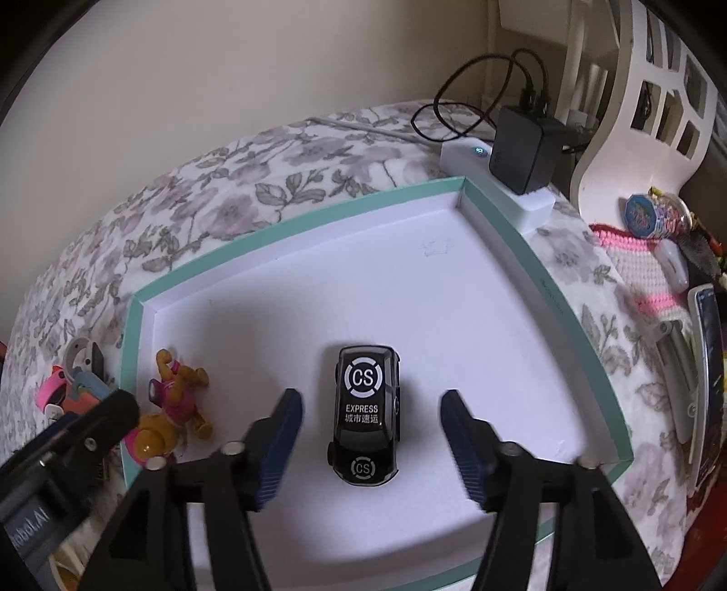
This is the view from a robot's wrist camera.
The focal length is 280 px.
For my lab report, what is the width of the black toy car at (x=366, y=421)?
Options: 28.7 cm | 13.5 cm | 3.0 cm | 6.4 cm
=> 3.0 cm
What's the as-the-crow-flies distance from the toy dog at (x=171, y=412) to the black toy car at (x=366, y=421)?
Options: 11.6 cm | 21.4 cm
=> 11.6 cm
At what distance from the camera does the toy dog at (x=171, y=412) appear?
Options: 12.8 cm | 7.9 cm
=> 12.8 cm
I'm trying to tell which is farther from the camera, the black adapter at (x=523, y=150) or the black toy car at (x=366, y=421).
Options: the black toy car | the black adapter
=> the black adapter
